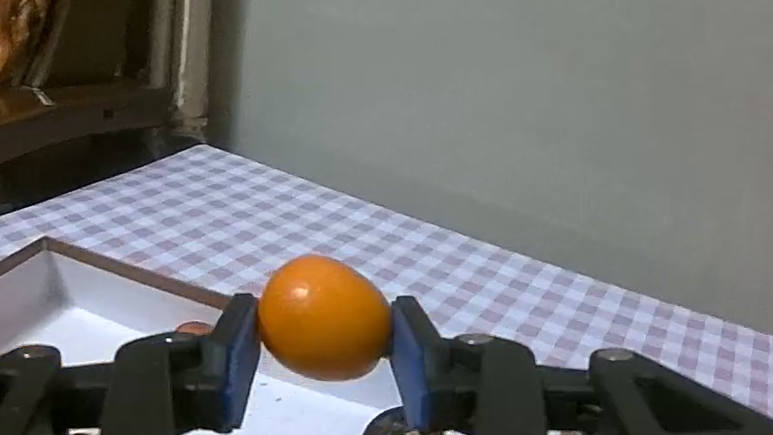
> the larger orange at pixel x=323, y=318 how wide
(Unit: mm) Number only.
29
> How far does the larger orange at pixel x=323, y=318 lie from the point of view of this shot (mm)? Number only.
129
